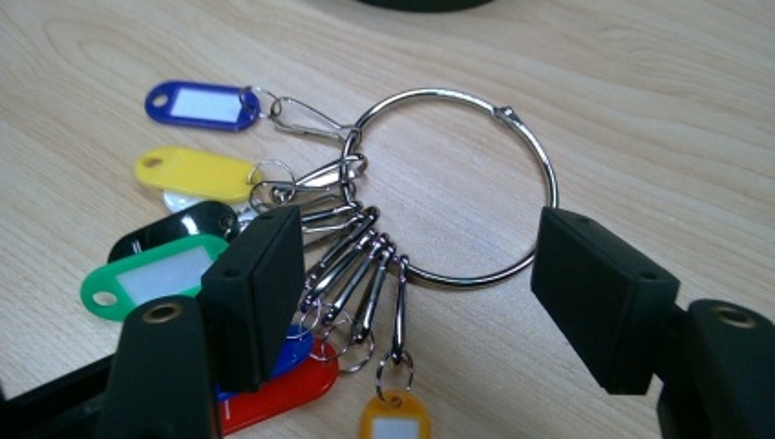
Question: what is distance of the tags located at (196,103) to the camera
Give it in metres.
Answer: 0.162 m

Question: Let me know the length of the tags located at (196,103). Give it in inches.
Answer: 1.9 in

